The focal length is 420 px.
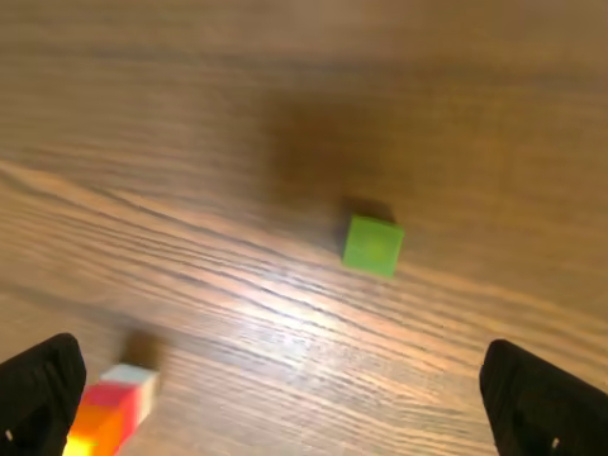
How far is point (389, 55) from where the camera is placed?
237 mm

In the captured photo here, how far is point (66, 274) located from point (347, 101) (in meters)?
0.20

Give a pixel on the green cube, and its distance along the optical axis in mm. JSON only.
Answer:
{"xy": [371, 245], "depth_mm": 213}

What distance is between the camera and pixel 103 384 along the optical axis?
223 mm

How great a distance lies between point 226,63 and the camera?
0.24m

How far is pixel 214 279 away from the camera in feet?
0.81

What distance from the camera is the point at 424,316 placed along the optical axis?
24.1 centimetres

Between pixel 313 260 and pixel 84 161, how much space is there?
15.6cm

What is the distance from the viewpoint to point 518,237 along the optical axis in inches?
9.36

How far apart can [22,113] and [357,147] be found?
8.36 inches

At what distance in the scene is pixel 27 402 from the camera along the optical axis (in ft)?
0.25

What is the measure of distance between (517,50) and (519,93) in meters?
0.02

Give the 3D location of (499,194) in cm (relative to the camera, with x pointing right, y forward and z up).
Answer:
(10.9, 23.7, 1.9)

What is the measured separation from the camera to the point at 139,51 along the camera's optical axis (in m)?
0.25

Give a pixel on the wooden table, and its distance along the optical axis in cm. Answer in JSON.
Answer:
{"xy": [509, 114], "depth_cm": 23.5}

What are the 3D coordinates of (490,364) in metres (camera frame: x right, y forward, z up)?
(0.043, 0.098, -0.031)
